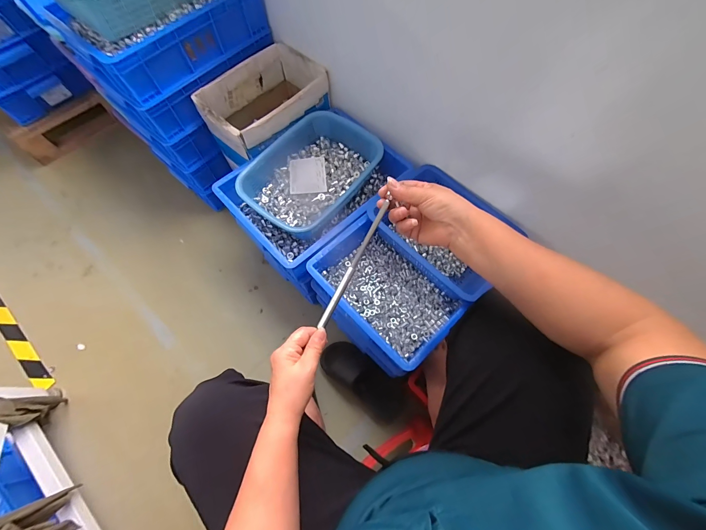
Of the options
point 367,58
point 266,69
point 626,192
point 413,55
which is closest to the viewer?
point 626,192

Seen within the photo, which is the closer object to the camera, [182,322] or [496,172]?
[496,172]

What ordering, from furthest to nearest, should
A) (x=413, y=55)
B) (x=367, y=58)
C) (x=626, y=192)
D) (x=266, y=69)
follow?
1. (x=266, y=69)
2. (x=367, y=58)
3. (x=413, y=55)
4. (x=626, y=192)

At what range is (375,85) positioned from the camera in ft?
2.345

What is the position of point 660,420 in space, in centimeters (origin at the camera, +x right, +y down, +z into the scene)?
(21.6, 10.9, 20.8)

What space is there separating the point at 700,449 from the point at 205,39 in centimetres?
100.9

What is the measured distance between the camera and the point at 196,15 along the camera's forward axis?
67.1cm

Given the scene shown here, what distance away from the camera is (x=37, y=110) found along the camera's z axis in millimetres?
1041

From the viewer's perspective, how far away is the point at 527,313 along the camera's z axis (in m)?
0.350

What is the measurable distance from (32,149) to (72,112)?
194mm

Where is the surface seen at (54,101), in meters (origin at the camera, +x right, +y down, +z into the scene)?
(-1.074, -0.588, 1.068)

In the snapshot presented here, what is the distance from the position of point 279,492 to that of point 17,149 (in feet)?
5.046

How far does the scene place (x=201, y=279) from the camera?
0.974m

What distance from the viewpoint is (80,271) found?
3.144 feet

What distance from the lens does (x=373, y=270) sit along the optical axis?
0.738 meters

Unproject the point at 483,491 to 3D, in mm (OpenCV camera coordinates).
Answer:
(105, 181, 237)

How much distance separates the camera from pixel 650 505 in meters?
0.182

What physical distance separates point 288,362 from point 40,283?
1.060 m

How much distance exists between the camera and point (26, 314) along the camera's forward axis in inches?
35.53

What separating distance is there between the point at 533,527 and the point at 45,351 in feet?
3.938

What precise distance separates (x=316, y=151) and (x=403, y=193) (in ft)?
1.668

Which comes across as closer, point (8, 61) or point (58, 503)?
point (58, 503)

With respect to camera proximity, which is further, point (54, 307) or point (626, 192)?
point (54, 307)
